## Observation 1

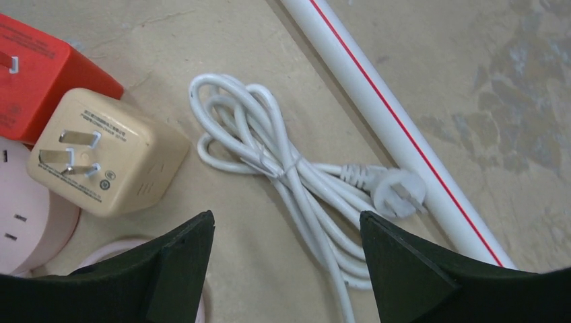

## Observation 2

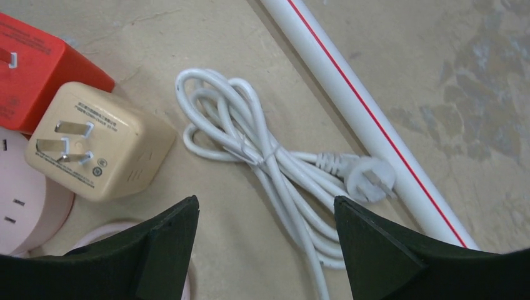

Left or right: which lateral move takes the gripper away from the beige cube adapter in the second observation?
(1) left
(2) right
(2) right
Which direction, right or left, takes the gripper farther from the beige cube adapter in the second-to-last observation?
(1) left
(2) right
(2) right
